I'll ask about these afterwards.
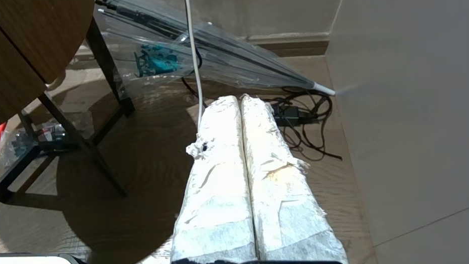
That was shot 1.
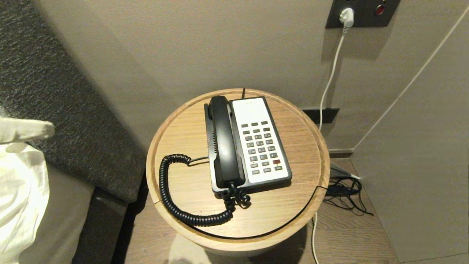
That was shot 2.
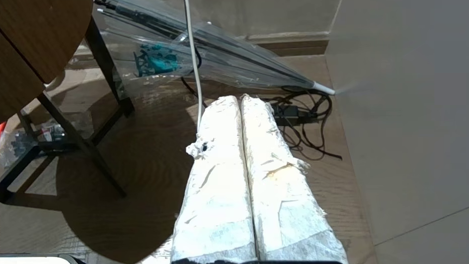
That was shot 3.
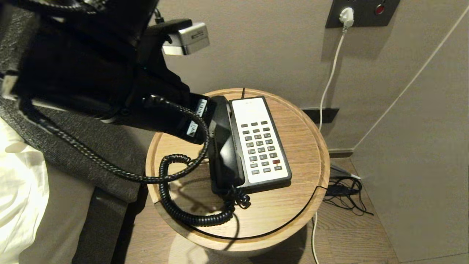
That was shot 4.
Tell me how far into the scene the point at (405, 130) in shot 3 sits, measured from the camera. 532 mm.
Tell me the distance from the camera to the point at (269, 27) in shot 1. 844 mm.
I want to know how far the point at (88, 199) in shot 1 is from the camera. 712 mm.
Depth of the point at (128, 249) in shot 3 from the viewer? 667 mm.
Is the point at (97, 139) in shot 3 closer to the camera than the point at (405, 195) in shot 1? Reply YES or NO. NO.
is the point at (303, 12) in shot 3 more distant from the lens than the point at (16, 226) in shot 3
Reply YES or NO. YES.
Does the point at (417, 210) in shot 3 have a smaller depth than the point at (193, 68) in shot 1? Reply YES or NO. YES.
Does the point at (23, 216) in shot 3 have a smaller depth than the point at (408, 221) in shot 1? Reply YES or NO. NO.
